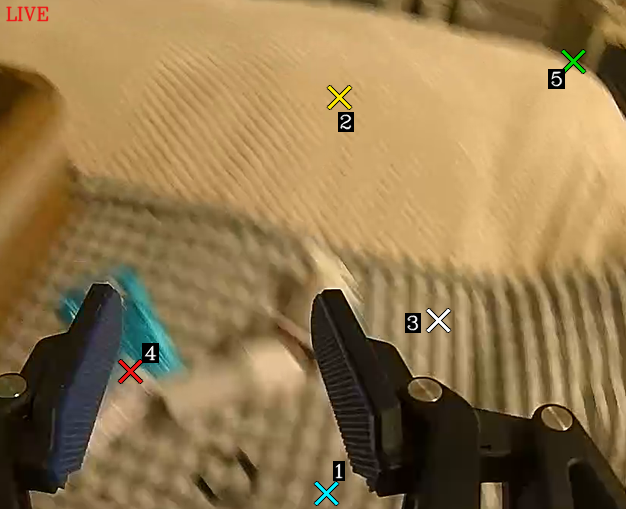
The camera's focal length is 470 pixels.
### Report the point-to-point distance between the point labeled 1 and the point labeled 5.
about 208.3 centimetres

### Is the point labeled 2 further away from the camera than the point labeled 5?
no

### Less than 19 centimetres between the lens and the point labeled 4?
no

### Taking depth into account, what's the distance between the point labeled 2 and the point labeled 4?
about 33.1 centimetres

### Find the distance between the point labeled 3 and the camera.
about 37.1 centimetres

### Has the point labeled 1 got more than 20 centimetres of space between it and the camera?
yes

